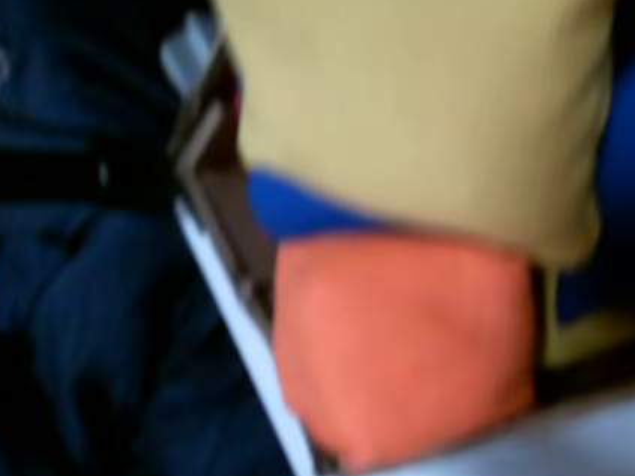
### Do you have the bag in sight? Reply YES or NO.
YES.

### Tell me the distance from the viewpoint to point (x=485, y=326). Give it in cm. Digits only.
11.8

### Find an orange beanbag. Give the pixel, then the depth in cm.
(x=407, y=344), 11.7cm

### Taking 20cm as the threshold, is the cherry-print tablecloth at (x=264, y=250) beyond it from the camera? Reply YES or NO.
No cherry-print tablecloth in this image.

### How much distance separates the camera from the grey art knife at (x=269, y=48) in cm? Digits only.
Not found.

